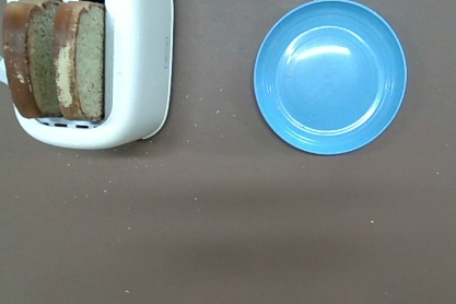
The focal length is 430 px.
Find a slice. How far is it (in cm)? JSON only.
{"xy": [79, 23], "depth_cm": 35.3}
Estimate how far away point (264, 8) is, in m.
0.556
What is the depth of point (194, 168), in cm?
60.3
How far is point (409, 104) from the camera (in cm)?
57.8
